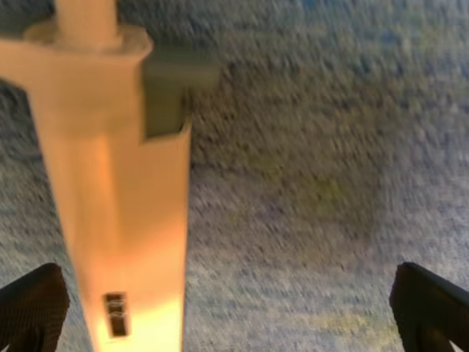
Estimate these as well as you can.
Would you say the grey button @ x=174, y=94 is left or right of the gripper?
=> Left
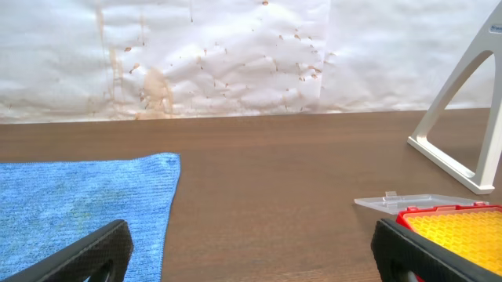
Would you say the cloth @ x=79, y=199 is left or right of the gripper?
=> Left
